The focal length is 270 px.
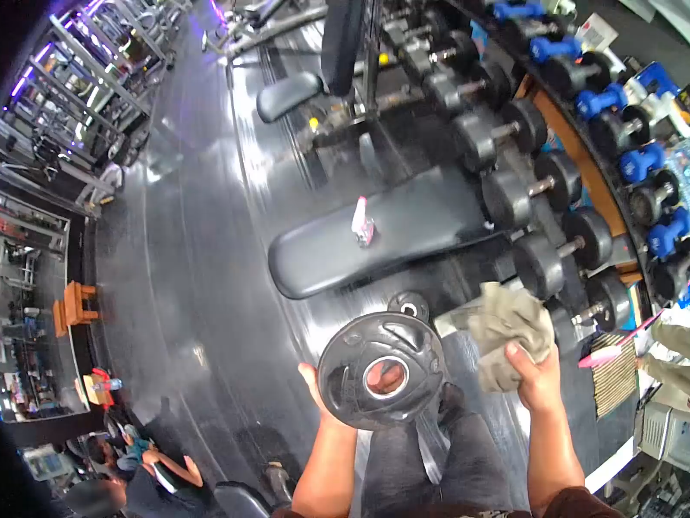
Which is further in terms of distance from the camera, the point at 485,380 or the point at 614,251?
the point at 614,251

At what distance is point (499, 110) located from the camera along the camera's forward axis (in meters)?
0.74

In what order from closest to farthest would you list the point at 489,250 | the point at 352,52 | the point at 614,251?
1. the point at 614,251
2. the point at 352,52
3. the point at 489,250

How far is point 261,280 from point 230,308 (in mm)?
281

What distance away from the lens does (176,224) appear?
64.73 inches

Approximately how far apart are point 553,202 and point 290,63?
7.575 feet

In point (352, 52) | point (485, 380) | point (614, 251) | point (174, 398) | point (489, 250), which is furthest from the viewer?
point (174, 398)

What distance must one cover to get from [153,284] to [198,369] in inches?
29.74

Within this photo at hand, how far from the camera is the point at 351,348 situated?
32.8 centimetres

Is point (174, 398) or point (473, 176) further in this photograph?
point (174, 398)

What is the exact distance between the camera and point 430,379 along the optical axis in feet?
1.13

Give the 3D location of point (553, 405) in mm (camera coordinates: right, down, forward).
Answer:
(248, 183, 213)

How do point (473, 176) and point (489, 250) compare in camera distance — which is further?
point (489, 250)

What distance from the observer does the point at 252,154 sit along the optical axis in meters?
1.66

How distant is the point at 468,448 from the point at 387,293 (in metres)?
0.80

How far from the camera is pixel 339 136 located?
1.51 meters

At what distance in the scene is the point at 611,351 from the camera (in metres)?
0.92

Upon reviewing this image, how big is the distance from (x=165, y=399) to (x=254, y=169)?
174.0 centimetres

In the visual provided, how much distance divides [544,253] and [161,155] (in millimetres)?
2744

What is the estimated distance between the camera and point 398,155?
4.589ft

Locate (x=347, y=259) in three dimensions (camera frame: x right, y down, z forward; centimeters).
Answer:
(1.1, 0.0, 97.1)

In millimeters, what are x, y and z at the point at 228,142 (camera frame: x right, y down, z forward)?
(-894, -857, 1725)

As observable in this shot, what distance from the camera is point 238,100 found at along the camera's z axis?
1.88 meters
